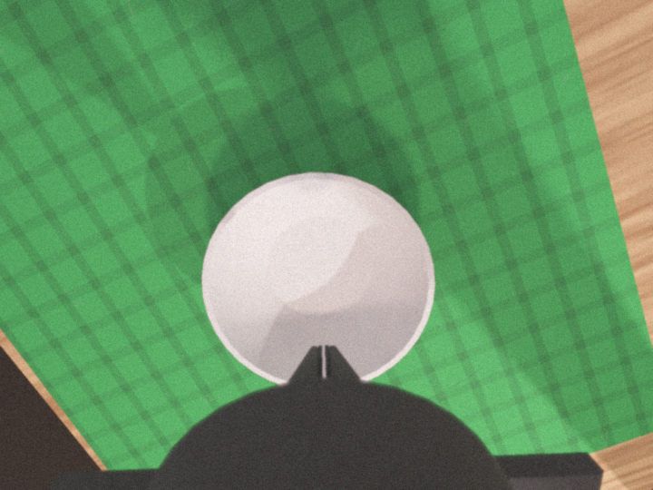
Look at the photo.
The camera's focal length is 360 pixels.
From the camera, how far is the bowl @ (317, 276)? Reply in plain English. 8.6 inches.
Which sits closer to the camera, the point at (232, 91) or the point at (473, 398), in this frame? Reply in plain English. Pretty sure it's the point at (232, 91).
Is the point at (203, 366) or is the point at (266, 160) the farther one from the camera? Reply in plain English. The point at (203, 366) sits farther back.
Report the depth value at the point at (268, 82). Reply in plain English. I'd say 7.7 inches.
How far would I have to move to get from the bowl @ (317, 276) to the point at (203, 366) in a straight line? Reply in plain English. Roughly 3.9 inches.
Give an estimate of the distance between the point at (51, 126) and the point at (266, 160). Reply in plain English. I'd say 4.7 inches.
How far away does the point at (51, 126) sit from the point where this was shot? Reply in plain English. I'd say 7.9 inches.
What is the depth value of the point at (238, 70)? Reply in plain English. Close to 7.6 inches.
